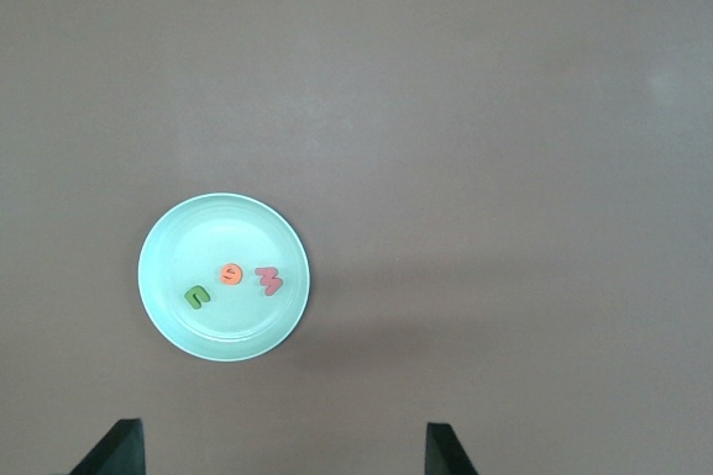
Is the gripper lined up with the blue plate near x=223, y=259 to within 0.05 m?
No

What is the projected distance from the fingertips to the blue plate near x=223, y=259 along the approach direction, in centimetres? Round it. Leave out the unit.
41

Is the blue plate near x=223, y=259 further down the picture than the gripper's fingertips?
No

